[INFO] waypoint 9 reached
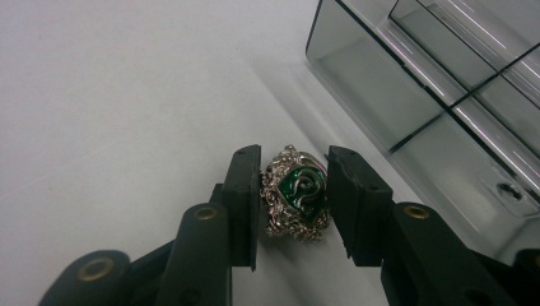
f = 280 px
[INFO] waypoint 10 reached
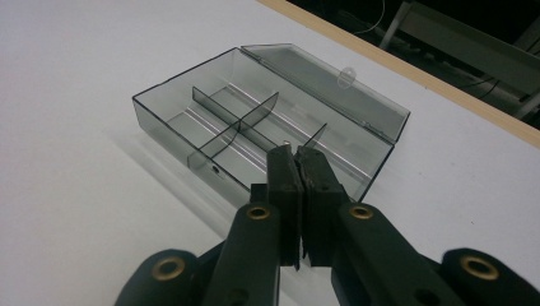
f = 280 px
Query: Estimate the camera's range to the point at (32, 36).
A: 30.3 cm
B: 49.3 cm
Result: A
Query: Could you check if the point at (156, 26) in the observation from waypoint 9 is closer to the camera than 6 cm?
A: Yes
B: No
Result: B
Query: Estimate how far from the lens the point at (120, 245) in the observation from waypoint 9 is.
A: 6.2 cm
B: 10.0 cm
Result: B
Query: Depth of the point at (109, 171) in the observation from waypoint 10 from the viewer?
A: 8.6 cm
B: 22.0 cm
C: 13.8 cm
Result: B
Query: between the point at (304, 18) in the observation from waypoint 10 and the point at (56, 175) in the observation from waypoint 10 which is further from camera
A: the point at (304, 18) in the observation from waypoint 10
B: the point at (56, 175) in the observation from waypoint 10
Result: A
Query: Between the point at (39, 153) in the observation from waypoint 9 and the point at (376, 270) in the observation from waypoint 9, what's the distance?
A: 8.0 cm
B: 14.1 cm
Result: B
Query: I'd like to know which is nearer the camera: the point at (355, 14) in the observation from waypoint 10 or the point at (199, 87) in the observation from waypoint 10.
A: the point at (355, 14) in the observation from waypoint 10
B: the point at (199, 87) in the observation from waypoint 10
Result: B
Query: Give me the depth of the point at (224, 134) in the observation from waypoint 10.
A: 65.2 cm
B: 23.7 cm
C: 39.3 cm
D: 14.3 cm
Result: B
